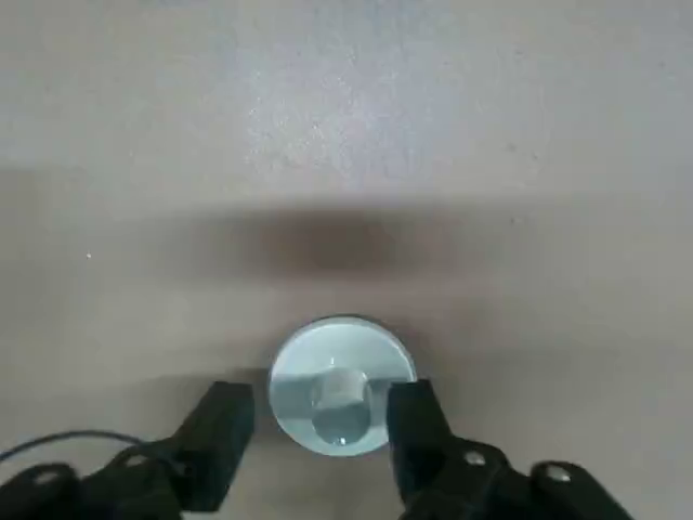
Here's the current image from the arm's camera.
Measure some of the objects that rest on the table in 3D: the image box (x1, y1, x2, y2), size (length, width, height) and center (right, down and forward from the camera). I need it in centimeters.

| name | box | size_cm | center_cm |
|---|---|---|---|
| white round lid | [270, 316, 416, 456] | [5.9, 5.3, 1.9] | [-0.4, 5.1, 16.8] |

